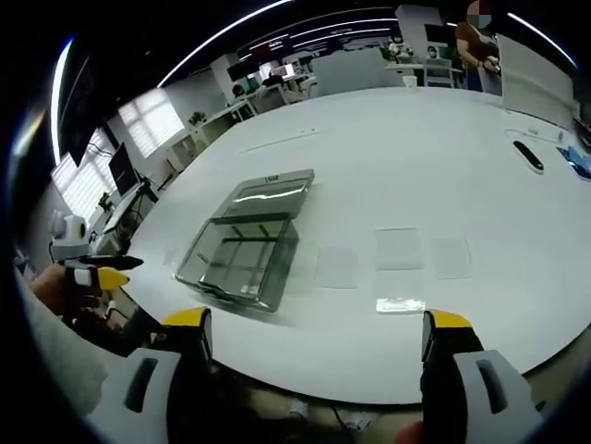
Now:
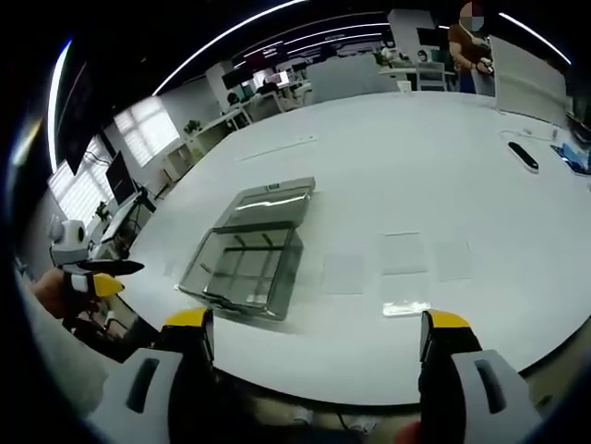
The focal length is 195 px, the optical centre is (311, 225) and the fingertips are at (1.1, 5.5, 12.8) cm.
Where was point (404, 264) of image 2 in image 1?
[400, 260]
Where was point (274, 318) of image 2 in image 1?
[267, 310]
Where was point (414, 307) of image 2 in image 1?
[408, 304]
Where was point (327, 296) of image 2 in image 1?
[321, 289]
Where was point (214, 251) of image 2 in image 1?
[212, 241]
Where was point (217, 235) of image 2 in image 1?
[215, 225]
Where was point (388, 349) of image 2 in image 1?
[381, 346]
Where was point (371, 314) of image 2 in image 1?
[364, 310]
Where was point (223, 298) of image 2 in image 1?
[217, 288]
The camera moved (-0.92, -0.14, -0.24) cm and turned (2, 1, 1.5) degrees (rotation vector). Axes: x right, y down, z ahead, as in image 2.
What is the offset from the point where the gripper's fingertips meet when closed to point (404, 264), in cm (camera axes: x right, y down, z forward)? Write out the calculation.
In image 1: (400, 260)
Lens distortion: small
With the camera's turn undone = (400, 260) rotated by (-2, -1, -1.5) degrees = (397, 264)
Parallax in x = 397 - 404 = -7 px, too small to triangulate
Depth by eye ≈ 20.3 cm
Right of the camera ≈ 10.7 cm
Down from the camera ≈ 4.4 cm
Offset = (right, down, depth) - fingertips = (10.7, 4.4, 20.3) - (1.1, 5.5, 12.8) = (9.6, -1.1, 7.5) cm
Between the fingers? no
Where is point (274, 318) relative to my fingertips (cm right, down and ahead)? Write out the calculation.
In image 1: (267, 310)
Lens distortion: small
With the camera's turn undone = (267, 310) rotated by (-2, -1, -1.5) degrees = (265, 320)
Parallax in x = 265 - 274 = -9 px, too small to triangulate
Depth by eye ≈ 19.5 cm
Right of the camera ≈ -4.0 cm
Down from the camera ≈ 10.2 cm
Offset = (right, down, depth) - fingertips = (-4.0, 10.2, 19.5) - (1.1, 5.5, 12.8) = (-5.1, 4.7, 6.7) cm
Between the fingers? no
